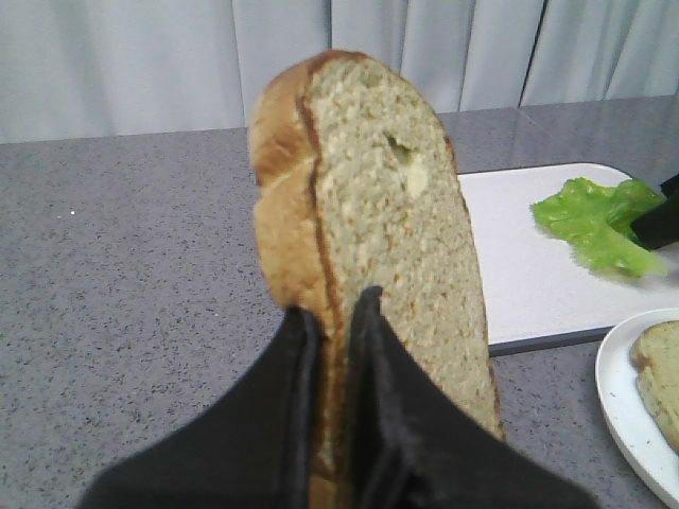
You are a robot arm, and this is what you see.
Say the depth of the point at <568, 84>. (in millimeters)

764 mm.

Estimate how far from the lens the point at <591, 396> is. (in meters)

0.341 m.

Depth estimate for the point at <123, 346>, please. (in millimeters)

371 mm.

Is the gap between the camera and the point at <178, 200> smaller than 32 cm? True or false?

False.

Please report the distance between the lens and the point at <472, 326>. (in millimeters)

182 mm.

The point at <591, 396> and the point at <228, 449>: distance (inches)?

13.3 in.

